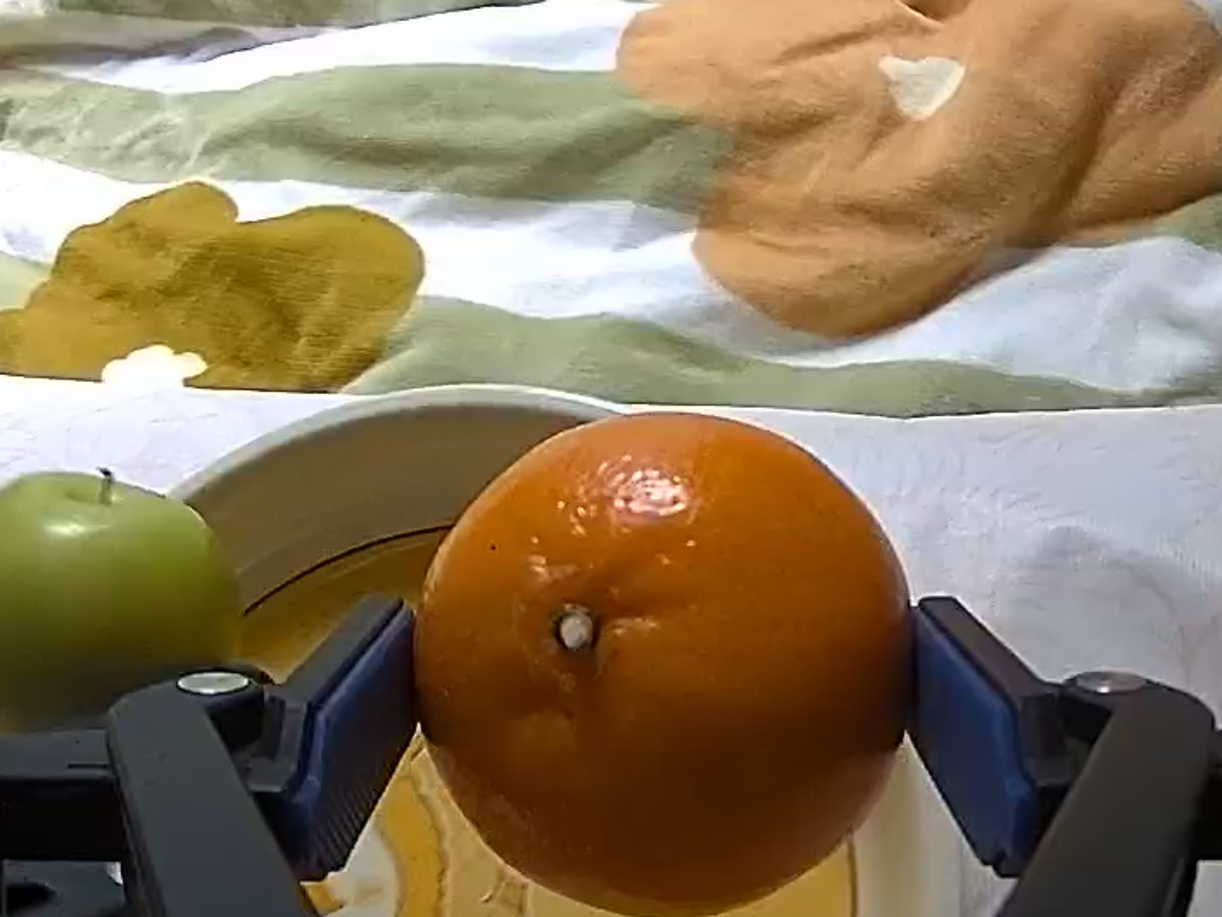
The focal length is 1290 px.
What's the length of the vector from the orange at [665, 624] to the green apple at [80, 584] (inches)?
Just about 3.8 inches.
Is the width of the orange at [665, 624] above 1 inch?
Yep
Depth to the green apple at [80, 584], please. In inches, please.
Roughly 6.7 inches from the viewpoint.
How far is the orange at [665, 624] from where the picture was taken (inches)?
4.7 inches from the camera.
